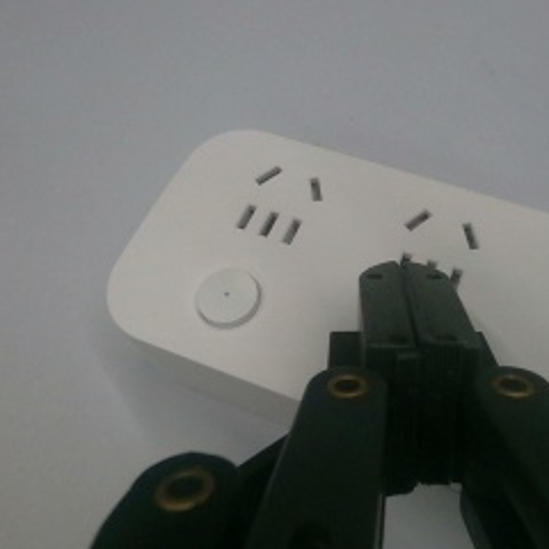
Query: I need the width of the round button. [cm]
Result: About 1.5 centimetres.
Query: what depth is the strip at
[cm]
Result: Maybe 12.8 centimetres.
